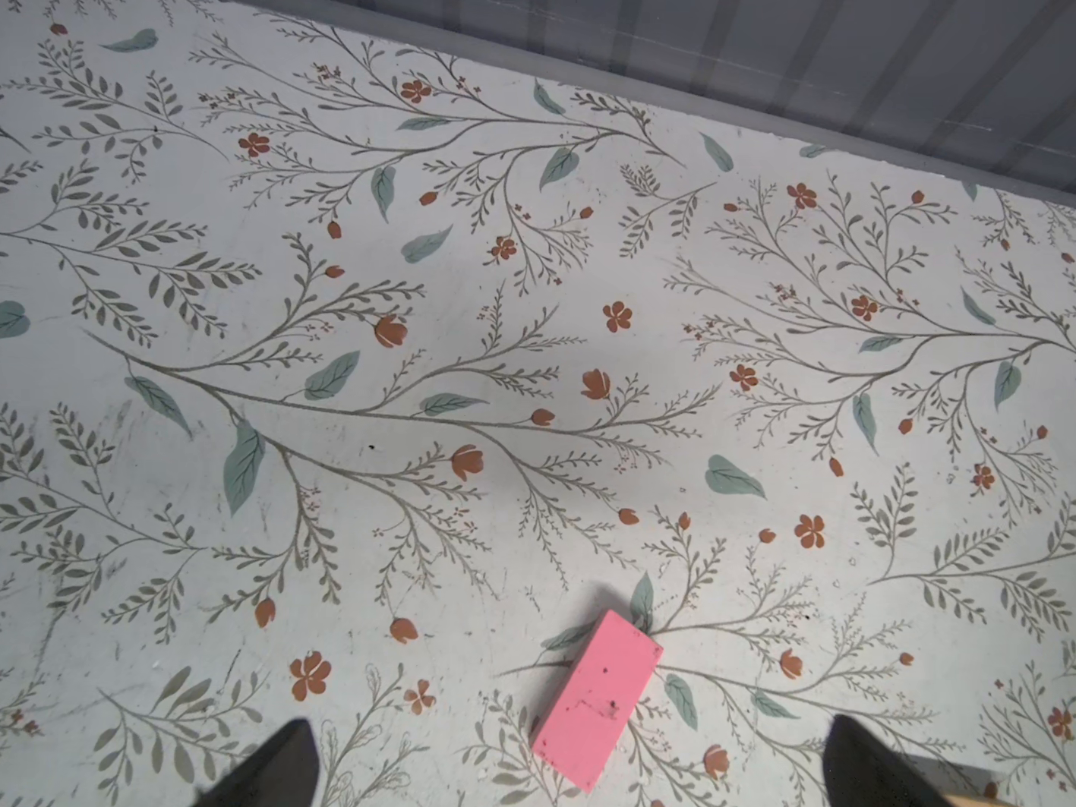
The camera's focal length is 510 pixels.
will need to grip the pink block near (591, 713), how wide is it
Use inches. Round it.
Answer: About 1 inch.
